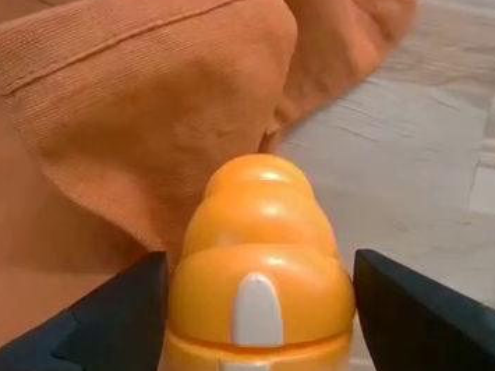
### To centre the orange cloth seen at column 151, row 78 in the next shot, should the wrist yaw left or right?
Left.

### Would tapping the orange cloth seen at column 151, row 78 from the left move it closer to the middle of the image?
Yes.

